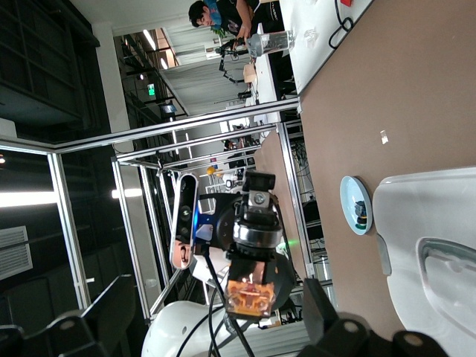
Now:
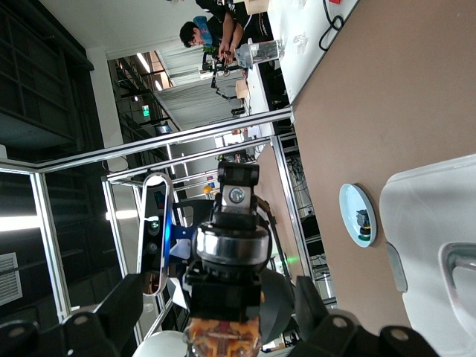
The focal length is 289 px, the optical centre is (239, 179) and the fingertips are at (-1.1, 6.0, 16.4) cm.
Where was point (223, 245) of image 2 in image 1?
[252, 235]
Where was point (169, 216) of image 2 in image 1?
[197, 206]
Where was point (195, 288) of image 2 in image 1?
[233, 262]
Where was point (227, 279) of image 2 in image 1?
[254, 256]
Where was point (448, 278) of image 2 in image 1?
[421, 265]
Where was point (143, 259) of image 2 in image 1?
[176, 240]
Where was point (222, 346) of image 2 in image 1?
[248, 299]
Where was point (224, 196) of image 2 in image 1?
[251, 199]
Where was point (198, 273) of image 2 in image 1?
[233, 252]
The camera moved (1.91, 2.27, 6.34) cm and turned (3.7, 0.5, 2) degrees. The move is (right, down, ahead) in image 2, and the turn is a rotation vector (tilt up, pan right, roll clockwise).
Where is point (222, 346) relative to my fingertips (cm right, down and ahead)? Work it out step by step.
In image 1: (248, 299)
Lens distortion: small
Without the rotation = (248, 299) rotated by (-3.7, -0.5, -2) degrees = (250, 321)
Parallax in x = 250 - 222 = 28 px
Pixels from centre = 250 - 239 = 11 px
Depth = (focal length * move right - pixels from centre * move ahead) / parallax = (289 * 1.91 - 11 * 6.34) / 28 = (551.99 - 69.74) / 28 = 482.25 / 28 = 17.2 cm
Right of the camera = (x - centre x) * depth / focal length = (222 - 239) * 17.2 / 289 = -1.0 cm
Down from the camera = (y - centre y) * depth / focal length = (346 - 179) * 17.2 / 289 = 9.9 cm
From the fingertips = (right, down, depth) - fingertips = (-1.0, 9.9, 17.2) - (-1.1, 6.0, 16.4) = (0.1, 3.9, 0.8) cm
Would the fingertips close on that exact spot? no
